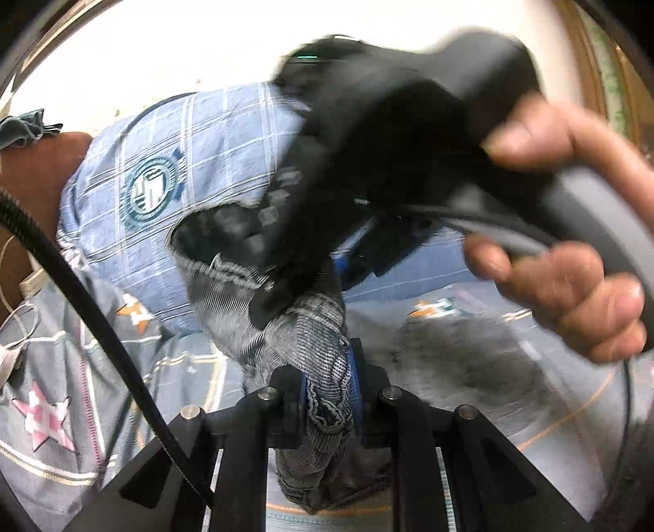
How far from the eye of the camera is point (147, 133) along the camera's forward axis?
1.085 feet

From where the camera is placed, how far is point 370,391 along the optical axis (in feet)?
0.270

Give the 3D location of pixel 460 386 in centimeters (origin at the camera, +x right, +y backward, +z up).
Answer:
(14.0, -21.9, -11.2)

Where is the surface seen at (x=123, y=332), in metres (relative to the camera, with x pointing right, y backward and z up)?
(-0.306, -0.280, -0.080)

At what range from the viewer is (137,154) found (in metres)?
0.333

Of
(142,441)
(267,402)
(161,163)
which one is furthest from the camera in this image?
(161,163)

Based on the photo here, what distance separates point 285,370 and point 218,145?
0.415m

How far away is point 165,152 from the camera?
0.346 meters

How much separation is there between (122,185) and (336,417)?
51.8cm

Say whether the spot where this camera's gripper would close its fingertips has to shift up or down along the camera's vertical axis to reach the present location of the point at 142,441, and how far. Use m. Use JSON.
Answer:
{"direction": "down", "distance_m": 0.151}

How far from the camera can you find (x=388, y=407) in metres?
0.072

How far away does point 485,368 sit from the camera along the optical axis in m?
0.231

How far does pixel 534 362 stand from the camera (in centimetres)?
22.0

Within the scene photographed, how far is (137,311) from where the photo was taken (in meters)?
0.330

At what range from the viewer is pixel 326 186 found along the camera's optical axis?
0.081 m

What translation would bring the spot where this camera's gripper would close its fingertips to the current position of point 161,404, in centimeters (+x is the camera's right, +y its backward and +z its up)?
(-21.1, -10.9, -12.5)

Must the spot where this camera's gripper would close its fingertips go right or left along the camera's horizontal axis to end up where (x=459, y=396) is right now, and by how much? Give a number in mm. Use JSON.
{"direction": "right", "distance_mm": 134}

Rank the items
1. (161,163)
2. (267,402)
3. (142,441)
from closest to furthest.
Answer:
1. (267,402)
2. (142,441)
3. (161,163)

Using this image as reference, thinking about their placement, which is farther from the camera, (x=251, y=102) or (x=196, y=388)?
(x=251, y=102)

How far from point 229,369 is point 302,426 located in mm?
225

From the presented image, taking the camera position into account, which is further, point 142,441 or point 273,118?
point 273,118

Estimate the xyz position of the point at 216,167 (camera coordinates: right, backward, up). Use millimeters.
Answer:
(-187, -369, 189)

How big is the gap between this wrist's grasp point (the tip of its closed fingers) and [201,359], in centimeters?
24.1

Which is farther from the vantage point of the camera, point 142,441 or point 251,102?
point 251,102

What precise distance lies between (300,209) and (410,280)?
385mm

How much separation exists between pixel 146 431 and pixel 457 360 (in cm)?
37.3

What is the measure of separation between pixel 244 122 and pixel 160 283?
0.320 m
